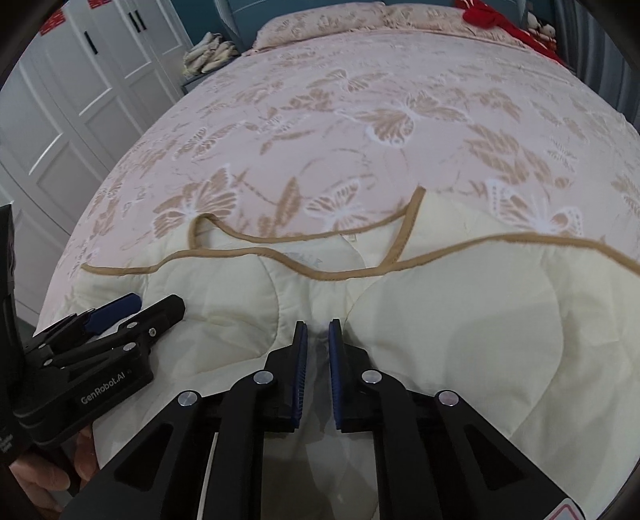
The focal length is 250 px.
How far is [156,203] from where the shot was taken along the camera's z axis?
0.279 metres

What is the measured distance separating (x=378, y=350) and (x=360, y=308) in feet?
0.077

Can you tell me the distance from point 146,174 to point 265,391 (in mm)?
465

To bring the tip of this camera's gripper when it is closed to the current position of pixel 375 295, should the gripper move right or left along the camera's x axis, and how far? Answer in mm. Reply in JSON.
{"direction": "right", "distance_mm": 26}

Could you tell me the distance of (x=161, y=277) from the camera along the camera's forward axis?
164mm

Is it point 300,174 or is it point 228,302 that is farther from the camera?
point 300,174

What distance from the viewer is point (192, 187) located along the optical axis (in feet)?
0.877

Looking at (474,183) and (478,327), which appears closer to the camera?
(478,327)

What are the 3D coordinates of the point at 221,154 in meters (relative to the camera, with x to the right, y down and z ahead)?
(-0.136, -0.156, 0.292)

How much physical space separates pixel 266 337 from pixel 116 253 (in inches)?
11.21

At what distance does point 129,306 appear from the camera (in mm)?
156

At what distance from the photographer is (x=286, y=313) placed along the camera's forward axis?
0.130 meters

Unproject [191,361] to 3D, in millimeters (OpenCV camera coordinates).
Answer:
(-73, 52, 119)

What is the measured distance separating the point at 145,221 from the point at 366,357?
322 millimetres

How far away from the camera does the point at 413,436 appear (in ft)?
0.164

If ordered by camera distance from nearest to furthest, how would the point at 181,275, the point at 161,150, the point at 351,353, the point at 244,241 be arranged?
the point at 351,353
the point at 181,275
the point at 244,241
the point at 161,150

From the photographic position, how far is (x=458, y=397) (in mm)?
62

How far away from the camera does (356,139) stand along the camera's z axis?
0.758 ft

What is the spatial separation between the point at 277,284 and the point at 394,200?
4.29 inches

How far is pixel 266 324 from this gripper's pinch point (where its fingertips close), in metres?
0.032

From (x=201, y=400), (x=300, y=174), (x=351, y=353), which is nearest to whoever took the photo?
(x=201, y=400)

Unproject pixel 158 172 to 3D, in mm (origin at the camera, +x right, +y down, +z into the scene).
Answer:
(-277, -164, 332)

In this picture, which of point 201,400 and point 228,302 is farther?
point 228,302

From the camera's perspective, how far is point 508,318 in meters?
0.091

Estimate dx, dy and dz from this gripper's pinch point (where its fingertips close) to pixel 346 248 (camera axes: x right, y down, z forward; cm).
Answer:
(1.4, -4.9, 2.5)

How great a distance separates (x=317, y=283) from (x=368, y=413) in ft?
0.268

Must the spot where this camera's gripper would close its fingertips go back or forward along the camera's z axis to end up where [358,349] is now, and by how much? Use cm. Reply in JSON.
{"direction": "back", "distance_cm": 3.4}
